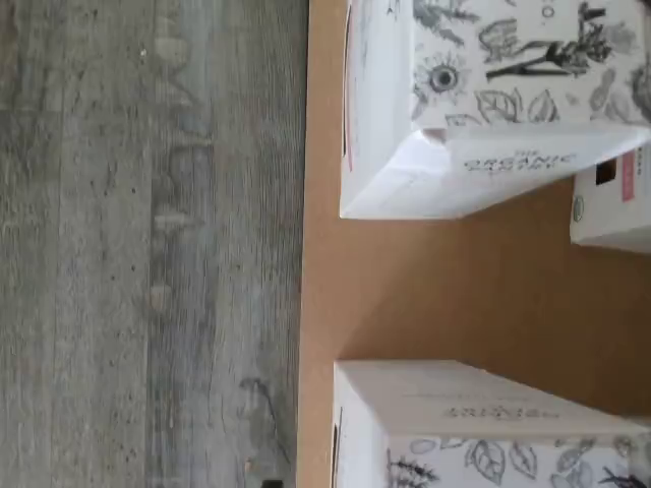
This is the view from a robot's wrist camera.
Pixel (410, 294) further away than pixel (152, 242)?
No.
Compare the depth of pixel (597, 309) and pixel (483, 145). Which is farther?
Pixel (597, 309).
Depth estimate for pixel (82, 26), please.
38.7 cm.
